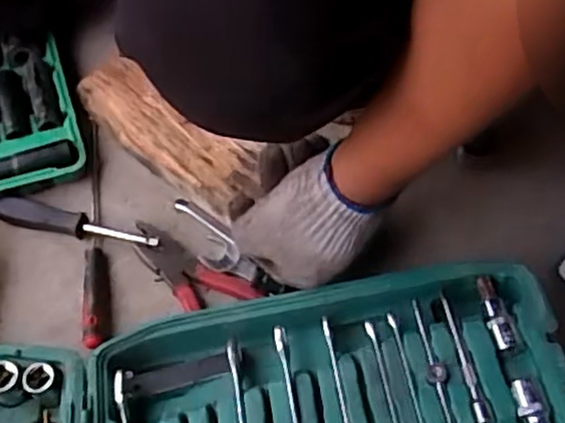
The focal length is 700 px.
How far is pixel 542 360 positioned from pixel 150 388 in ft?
0.90

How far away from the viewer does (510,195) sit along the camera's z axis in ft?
2.00

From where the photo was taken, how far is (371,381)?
47.0 cm

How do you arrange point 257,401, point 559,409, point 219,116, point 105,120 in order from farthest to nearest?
point 105,120 → point 257,401 → point 559,409 → point 219,116

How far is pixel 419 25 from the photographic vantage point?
1.135 feet

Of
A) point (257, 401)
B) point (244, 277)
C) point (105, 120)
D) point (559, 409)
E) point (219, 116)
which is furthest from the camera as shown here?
point (105, 120)

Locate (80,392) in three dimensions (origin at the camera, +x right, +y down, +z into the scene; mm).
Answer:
(-141, 126, 483)

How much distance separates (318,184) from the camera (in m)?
0.47

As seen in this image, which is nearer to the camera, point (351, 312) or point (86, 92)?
point (351, 312)

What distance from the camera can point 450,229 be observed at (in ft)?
2.00

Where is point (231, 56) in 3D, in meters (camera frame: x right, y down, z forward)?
(-0.024, -0.072, 0.321)

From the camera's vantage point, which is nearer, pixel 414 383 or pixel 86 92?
pixel 414 383

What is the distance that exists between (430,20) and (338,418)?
26.5 centimetres

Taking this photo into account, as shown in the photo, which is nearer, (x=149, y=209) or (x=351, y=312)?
(x=351, y=312)

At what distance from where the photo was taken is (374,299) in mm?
505

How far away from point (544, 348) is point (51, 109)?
1.503ft

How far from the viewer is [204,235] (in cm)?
59.7

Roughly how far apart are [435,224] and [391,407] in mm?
207

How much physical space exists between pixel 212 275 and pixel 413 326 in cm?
17.2

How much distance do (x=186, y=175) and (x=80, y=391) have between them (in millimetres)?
197

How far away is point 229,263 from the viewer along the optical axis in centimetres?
58.4

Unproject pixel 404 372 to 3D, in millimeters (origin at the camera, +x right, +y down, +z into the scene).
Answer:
(82, 108, 468)

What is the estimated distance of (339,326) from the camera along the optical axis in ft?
1.64
